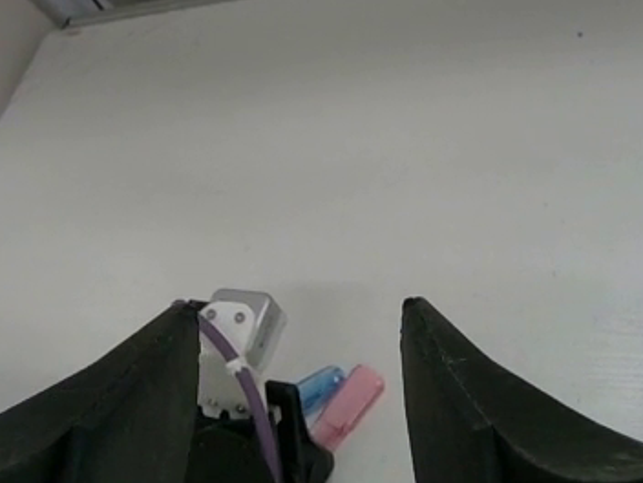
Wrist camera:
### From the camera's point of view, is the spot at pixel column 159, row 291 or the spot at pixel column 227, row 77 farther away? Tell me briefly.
Looks like the spot at pixel column 227, row 77.

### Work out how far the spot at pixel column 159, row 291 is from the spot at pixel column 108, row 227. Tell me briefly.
About 0.119 metres, straight-line.

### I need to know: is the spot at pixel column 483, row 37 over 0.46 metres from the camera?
Yes

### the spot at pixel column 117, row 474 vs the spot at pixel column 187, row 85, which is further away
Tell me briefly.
Probably the spot at pixel column 187, row 85.

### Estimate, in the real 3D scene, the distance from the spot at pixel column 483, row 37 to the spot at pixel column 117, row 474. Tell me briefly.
They're about 0.637 metres apart.

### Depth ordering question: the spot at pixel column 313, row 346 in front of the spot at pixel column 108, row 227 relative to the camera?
Yes

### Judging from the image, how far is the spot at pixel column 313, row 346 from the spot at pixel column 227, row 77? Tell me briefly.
roughly 0.352 metres

